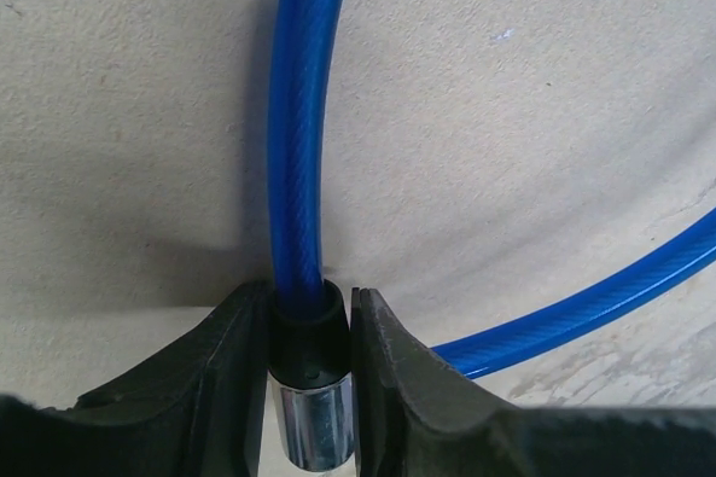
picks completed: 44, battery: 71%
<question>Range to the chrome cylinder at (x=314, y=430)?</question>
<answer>0.147 metres or so.</answer>
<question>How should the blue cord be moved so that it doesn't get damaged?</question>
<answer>Gently, without kinking or yanking it</answer>
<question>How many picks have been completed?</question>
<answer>44 picks</answer>
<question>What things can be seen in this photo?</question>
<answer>Blue cord, black and chrome end piece, gripper fingers, pale surface</answer>
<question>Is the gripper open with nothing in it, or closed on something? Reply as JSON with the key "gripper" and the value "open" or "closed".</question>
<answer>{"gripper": "closed"}</answer>
